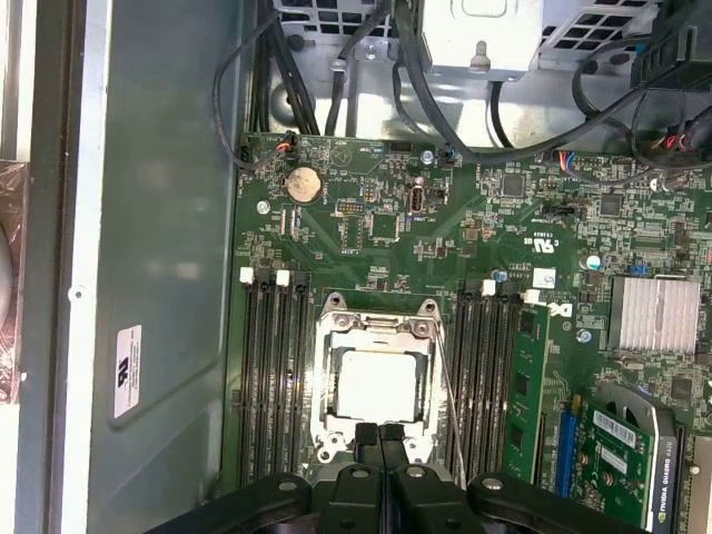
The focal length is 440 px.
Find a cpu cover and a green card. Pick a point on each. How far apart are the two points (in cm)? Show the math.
Cpu cover: at (378, 325), depth ≈ 25.7 cm
Green card: at (617, 456), depth ≈ 21.2 cm
Difference in the image plane ≈ 12.8 cm
Depth difference = 25.7 - 21.2 = 4.5 cm
Total distance = sqrt(difference in the image plane^2 + depth difference^2) = sqrt(12.8^2 + 4.5^2) = 13.6 cm
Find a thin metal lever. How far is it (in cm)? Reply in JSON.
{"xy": [451, 394], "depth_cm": 25.9}
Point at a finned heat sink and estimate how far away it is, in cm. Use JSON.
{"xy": [656, 315], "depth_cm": 25.0}
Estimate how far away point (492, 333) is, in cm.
25.7
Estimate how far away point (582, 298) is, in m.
0.26
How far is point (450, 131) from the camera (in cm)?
21.9
